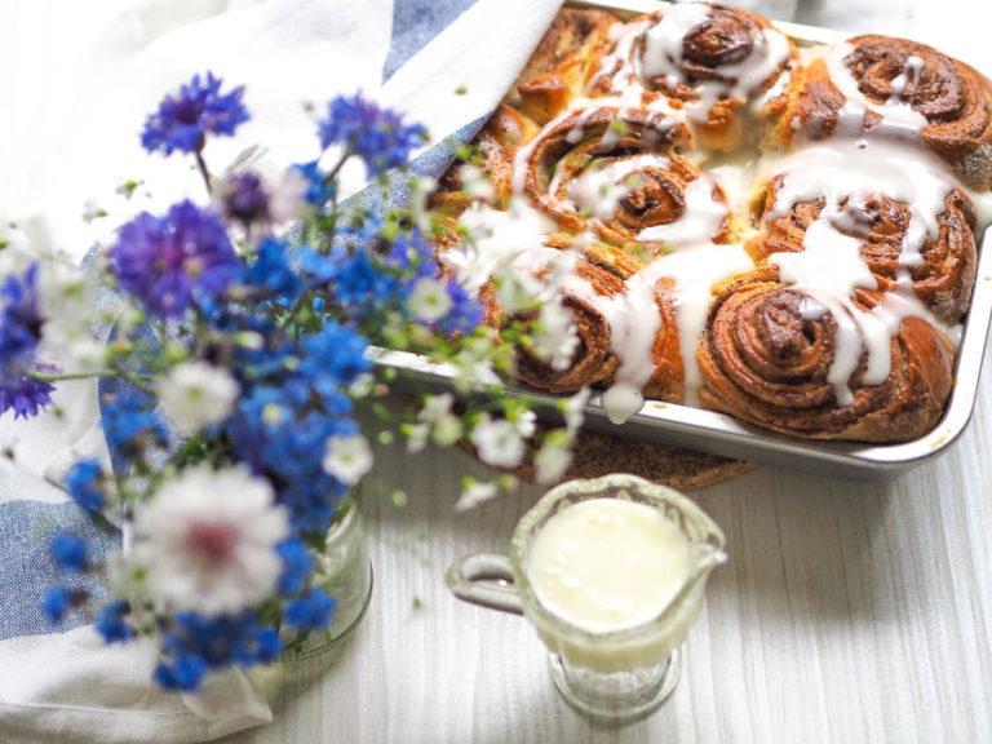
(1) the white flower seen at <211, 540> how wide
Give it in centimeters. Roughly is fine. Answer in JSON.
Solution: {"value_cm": 4}
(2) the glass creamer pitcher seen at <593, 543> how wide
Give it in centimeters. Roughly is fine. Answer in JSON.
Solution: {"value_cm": 9}
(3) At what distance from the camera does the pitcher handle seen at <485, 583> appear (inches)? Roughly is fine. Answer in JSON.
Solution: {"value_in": 27}
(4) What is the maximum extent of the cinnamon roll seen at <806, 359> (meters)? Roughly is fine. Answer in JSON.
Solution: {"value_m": 0.10}
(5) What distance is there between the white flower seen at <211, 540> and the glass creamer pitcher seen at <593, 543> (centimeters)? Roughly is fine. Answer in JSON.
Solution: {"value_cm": 19}
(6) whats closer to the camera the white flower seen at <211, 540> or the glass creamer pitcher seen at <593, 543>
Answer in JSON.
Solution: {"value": "white flower"}
